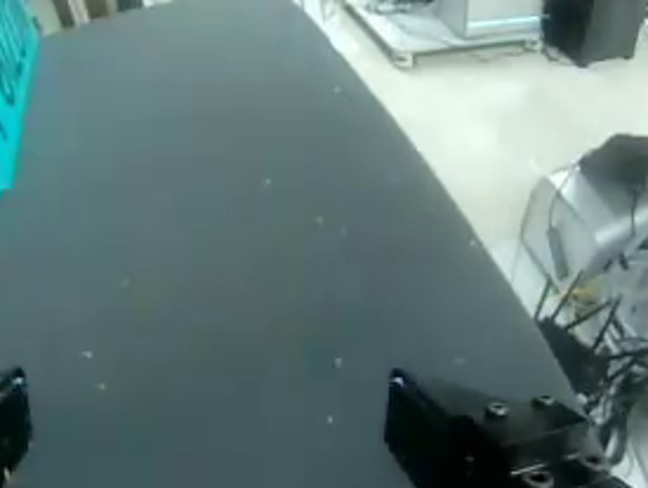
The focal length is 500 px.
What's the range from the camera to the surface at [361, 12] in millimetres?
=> 2061 mm.
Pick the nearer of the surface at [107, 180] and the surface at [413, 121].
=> The surface at [107, 180].
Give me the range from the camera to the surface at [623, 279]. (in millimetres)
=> 890 mm.
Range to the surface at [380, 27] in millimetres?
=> 1960 mm.
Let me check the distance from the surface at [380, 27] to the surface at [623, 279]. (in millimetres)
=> 1492 mm.
